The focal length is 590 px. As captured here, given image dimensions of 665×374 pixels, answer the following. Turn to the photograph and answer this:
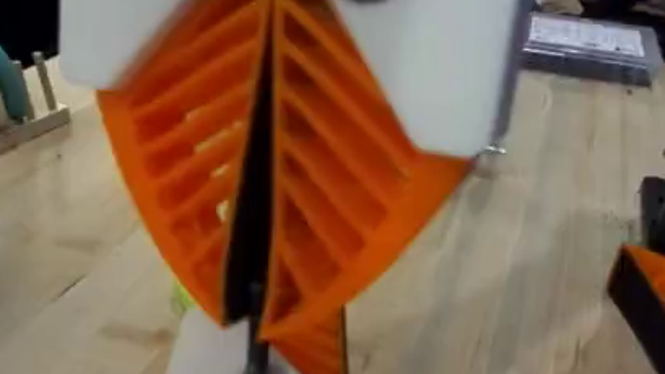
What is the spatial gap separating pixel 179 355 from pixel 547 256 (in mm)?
388

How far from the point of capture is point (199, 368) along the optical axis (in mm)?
130

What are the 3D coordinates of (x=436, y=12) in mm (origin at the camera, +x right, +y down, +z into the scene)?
(19, -31, 110)

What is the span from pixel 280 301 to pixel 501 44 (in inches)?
3.07

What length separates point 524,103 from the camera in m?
0.71

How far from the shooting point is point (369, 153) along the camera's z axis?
12.9 centimetres

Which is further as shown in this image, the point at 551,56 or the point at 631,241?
the point at 551,56

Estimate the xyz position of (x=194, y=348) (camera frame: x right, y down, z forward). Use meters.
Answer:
(-0.032, 0.037, 0.135)

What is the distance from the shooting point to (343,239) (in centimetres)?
13.4

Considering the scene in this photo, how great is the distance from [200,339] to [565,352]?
0.31 metres

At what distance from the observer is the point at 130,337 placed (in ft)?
1.21

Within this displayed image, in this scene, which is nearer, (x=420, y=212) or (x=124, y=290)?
(x=420, y=212)

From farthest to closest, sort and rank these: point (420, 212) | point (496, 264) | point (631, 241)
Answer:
point (631, 241), point (496, 264), point (420, 212)

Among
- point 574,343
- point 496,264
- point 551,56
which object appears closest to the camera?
point 574,343

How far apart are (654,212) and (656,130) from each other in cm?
20.4

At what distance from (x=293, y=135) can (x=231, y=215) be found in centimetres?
2.5

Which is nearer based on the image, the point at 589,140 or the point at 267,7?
the point at 267,7

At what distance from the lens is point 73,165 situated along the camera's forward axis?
1.786 ft

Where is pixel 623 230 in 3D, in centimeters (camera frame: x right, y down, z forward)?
(24.8, 3.7, 49.9)

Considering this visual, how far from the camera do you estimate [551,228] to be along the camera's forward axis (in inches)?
19.42

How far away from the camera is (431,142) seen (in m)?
0.12

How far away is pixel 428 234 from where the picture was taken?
0.48 meters

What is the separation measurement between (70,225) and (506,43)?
43.5cm
